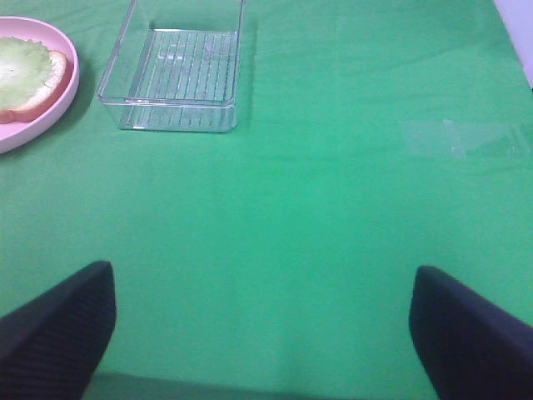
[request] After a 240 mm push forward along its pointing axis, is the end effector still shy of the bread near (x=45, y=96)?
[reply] Yes.
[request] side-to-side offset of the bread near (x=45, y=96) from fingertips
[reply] Left by 21.7 cm.
